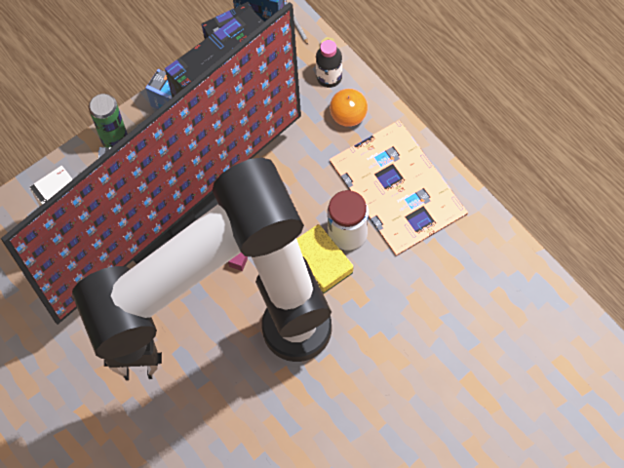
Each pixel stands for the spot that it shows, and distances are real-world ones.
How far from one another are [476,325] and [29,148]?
56.96 inches

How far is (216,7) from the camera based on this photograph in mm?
3321

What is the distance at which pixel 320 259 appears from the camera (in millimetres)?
2239

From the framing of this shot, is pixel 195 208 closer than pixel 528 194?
Yes

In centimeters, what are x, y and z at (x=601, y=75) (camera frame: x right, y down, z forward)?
(75.4, -41.3, 320.0)

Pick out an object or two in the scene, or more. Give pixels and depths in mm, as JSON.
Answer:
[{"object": "can", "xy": [107, 119], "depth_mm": 2269}, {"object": "book", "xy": [399, 187], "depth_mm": 2320}]

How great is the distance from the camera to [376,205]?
2306mm

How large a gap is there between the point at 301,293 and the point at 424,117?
1291mm

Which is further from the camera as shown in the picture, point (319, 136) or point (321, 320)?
point (319, 136)

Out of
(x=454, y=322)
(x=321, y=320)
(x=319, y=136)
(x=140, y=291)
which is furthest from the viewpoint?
(x=319, y=136)

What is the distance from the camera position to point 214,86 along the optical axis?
77.46 inches

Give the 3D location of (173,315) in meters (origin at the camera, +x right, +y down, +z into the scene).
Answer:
(-0.254, 0.149, 2.239)

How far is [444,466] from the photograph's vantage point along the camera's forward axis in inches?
83.16

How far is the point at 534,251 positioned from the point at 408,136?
32.9 centimetres

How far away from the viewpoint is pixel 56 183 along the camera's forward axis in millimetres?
2151

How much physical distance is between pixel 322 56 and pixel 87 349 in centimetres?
70.7

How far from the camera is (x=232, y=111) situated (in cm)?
208.0

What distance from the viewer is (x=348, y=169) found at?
92.07 inches
